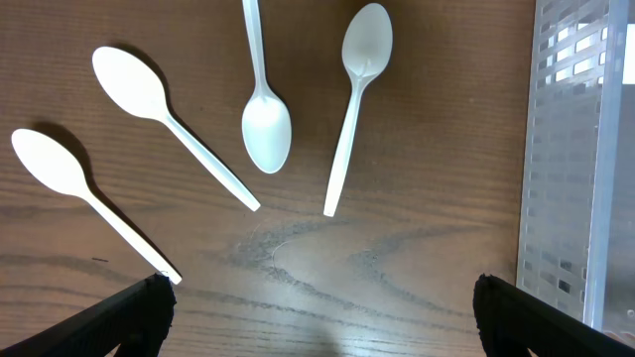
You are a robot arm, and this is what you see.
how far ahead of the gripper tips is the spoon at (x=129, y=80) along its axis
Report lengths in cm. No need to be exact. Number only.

18

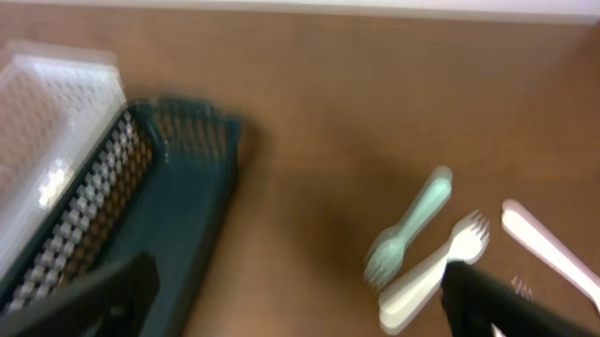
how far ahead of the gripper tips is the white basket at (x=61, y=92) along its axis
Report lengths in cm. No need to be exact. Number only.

28

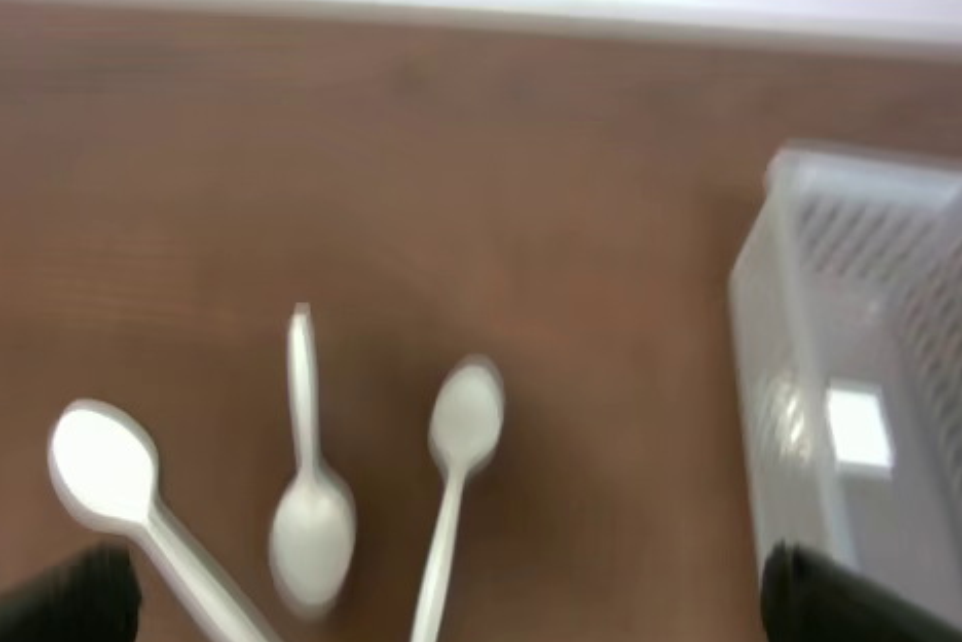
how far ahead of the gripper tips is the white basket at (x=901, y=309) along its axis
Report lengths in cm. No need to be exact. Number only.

30

